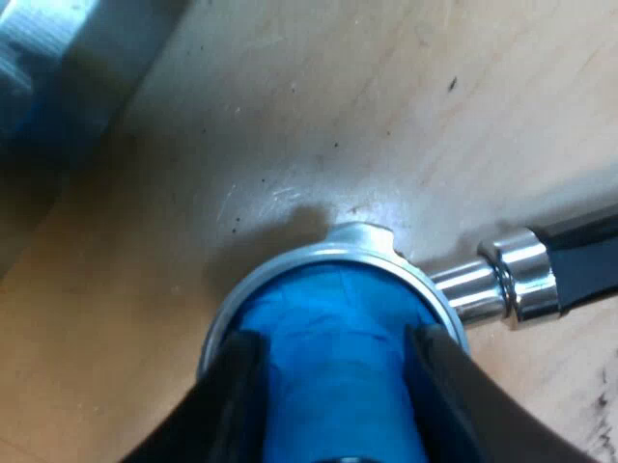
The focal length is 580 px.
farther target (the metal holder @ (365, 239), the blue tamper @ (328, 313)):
the metal holder
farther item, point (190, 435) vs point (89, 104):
point (89, 104)
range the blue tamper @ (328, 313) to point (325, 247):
1.6 cm
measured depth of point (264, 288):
11.8 cm
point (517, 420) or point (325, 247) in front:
point (517, 420)
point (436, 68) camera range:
15.1 cm
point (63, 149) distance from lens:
14.0 cm
